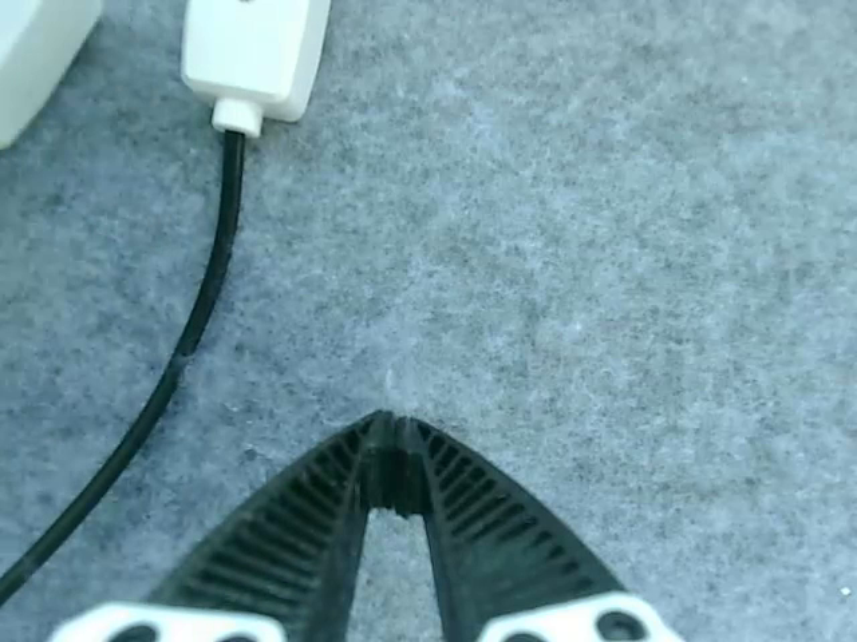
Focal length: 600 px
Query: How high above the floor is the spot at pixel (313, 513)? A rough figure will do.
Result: 2 inches
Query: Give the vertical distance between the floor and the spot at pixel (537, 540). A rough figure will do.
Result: 2 inches
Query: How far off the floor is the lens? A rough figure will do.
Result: 6 inches
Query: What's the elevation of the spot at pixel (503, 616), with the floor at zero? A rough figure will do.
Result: 3 inches
